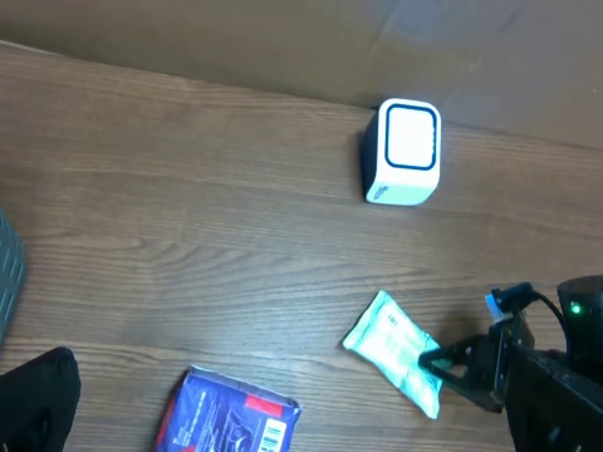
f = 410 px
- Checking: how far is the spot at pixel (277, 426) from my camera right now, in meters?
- 0.393m
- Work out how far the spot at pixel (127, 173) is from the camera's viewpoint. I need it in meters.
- 0.508m
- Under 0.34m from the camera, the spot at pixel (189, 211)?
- no
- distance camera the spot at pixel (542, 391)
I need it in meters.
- 0.079m
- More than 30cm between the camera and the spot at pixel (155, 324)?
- yes
